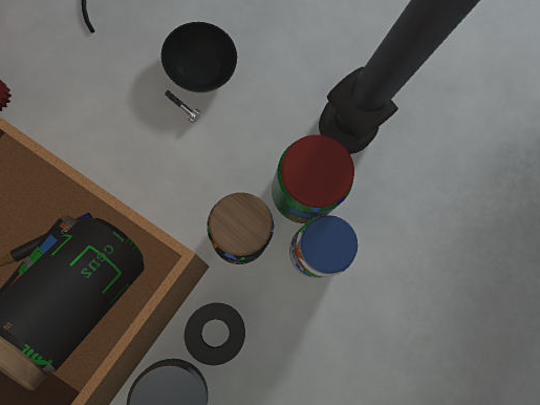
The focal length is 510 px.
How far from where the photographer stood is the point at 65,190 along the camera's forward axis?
638 millimetres

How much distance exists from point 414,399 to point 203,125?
1.414 ft

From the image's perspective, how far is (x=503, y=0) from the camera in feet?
2.38

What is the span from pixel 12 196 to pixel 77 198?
7.2cm

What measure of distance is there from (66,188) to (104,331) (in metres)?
0.17

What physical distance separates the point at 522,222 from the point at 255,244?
1.277 ft

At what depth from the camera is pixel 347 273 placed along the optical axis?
2.115 feet

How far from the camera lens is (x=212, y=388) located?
61.3 cm

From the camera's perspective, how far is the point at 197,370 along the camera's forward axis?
600 mm

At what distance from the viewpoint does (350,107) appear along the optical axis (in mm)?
567

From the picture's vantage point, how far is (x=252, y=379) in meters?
0.62

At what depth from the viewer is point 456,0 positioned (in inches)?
14.45

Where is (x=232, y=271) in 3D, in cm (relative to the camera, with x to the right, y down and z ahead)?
(-4.5, 8.4, 63.7)

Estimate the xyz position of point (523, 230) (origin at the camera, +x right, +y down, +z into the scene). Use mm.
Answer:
(343, 38, 669)

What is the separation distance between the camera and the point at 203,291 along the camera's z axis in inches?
24.83

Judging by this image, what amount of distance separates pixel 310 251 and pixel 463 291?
0.792 feet

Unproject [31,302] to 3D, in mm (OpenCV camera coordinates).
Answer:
(-178, 75, 406)
